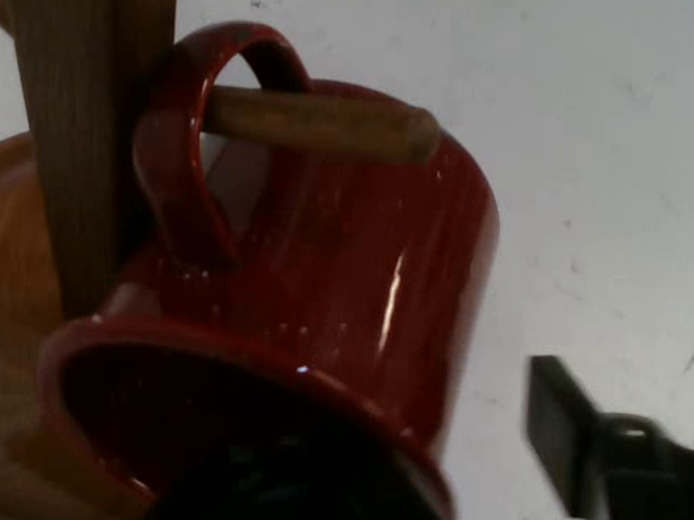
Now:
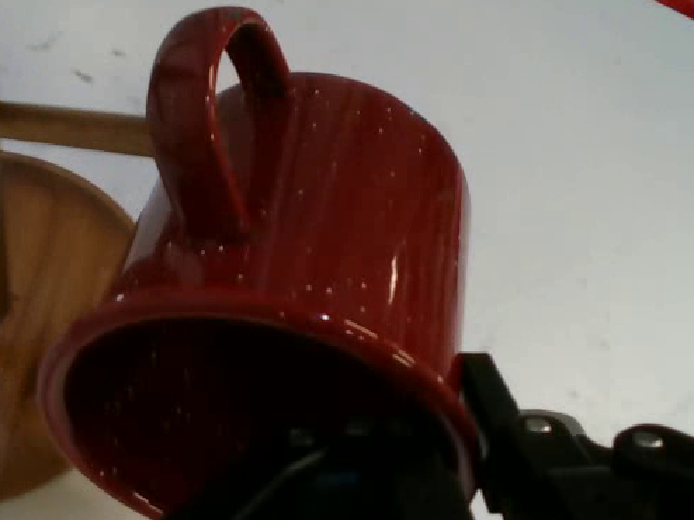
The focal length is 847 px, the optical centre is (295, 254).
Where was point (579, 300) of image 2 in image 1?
out of view
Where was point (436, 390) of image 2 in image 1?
moved
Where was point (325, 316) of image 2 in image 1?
moved
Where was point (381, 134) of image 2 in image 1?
moved
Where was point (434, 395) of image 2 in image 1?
moved
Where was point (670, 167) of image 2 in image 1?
out of view
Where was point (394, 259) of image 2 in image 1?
moved
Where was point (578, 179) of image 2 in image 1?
out of view
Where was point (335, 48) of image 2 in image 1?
out of view
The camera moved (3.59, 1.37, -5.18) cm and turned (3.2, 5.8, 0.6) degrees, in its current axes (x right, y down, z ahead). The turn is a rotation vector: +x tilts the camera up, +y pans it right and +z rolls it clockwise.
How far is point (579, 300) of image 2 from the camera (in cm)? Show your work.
Same point in image 1: out of view, so can't triangulate
Depth by eye ≈ 41.7 cm
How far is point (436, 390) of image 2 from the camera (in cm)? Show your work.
Same point in image 1: it moved, so can't triangulate
Depth by eye ≈ 13.9 cm
